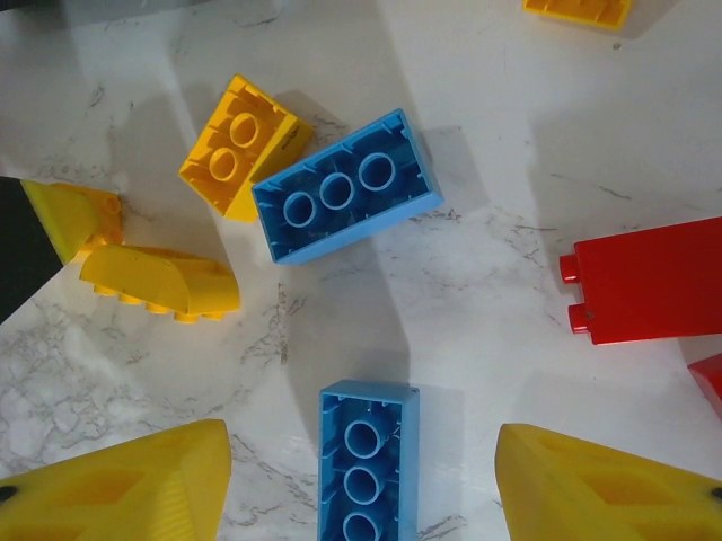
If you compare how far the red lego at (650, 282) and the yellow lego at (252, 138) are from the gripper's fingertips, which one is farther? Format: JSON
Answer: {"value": "yellow lego"}
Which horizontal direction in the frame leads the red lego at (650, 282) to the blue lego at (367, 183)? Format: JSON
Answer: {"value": "left"}
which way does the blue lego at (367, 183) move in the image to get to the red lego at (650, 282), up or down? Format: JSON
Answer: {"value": "down"}
